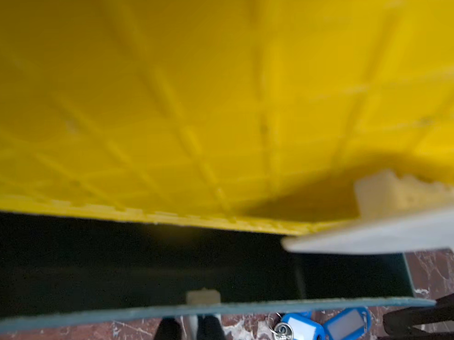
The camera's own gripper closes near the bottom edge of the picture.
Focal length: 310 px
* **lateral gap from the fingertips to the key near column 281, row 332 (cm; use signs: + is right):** 7.8
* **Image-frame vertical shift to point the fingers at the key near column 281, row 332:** down
